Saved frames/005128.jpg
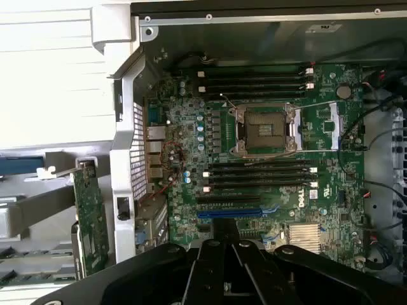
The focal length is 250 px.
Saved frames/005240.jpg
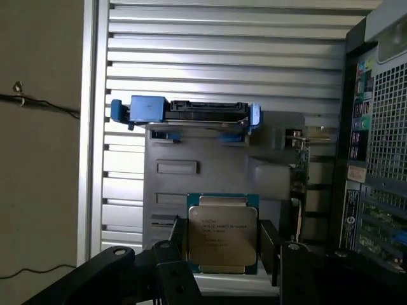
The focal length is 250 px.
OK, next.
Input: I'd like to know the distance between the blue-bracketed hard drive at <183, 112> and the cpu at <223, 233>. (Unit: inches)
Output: 4 in
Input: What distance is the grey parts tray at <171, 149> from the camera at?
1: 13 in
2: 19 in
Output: 1
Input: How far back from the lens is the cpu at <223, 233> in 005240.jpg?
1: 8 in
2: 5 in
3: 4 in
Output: 2
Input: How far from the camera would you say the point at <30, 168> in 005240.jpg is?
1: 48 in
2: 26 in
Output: 1
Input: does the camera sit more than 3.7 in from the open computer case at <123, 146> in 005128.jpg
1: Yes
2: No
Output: 1
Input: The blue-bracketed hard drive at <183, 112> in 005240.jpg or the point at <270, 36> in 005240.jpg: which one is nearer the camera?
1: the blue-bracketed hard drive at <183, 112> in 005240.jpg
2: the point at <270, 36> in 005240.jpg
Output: 1
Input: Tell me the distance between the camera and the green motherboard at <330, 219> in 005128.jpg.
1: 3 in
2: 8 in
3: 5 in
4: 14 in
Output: 4
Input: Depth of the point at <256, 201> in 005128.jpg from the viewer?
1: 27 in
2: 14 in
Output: 2
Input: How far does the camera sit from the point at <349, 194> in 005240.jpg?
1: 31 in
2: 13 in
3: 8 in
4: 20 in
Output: 2
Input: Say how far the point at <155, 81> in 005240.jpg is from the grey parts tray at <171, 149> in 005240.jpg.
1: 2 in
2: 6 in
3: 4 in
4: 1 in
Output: 3
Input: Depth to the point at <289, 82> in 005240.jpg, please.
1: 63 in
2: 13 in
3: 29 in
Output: 2
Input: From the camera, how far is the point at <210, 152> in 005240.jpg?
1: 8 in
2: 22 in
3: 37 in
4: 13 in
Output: 4
